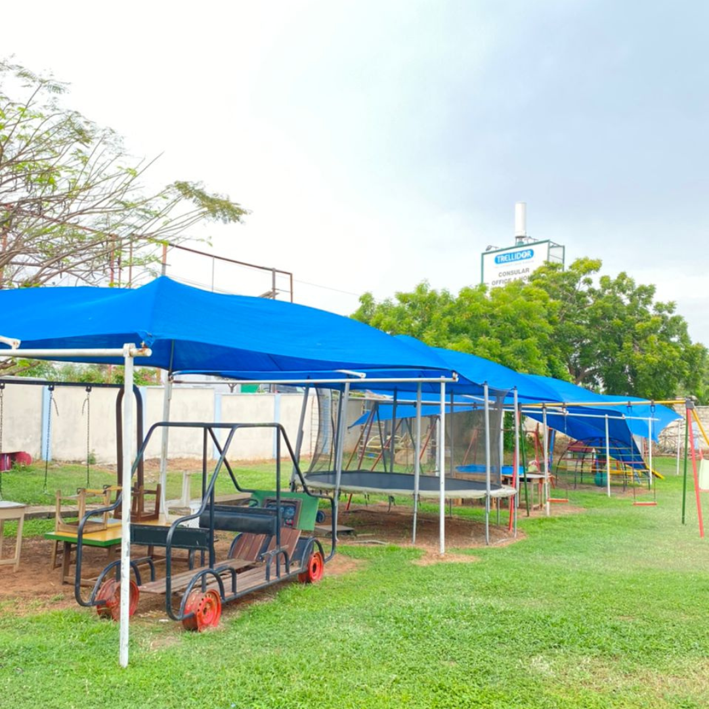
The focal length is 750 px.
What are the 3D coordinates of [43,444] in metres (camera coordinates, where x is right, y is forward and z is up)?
(-6.86, 16.66, -1.99)

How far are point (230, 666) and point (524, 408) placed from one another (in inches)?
455

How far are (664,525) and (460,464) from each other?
3268 millimetres

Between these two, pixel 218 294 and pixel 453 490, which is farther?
pixel 453 490

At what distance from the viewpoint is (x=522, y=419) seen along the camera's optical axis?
16.6m

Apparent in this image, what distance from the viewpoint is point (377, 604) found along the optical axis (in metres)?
5.90

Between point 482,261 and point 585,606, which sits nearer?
point 585,606

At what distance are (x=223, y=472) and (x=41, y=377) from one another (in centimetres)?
473

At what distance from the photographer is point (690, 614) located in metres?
5.87

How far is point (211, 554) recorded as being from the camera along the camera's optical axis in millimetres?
5430

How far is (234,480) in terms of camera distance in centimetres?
678

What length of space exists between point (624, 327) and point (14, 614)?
74.3 feet

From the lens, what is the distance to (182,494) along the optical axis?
9.40 meters

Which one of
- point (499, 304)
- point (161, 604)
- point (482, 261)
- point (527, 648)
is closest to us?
point (527, 648)

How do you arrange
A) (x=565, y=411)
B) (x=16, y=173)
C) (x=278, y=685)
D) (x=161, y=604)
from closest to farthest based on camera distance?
(x=278, y=685) < (x=161, y=604) < (x=16, y=173) < (x=565, y=411)

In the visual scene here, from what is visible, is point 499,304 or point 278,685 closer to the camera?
point 278,685

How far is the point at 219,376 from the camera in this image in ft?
37.1

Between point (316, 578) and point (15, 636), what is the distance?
2.59 meters

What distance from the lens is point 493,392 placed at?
10227 mm

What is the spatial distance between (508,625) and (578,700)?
1.30 m

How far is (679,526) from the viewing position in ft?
36.7

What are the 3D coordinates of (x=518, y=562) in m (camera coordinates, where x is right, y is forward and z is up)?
(1.71, 7.90, -2.18)

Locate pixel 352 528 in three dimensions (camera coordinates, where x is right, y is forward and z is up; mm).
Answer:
(-23, 10531, -2423)
